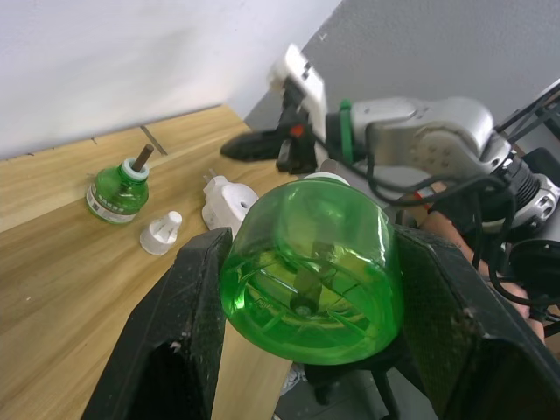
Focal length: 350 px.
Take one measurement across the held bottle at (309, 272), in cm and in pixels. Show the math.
Real span: about 4.9 cm
Edges: (299, 180), (319, 364)
Span in the image = sqrt((319 - 299)^2 + (364 - 180)^2) = 185 px
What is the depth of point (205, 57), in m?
0.40
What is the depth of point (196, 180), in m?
0.40
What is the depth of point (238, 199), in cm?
38.0
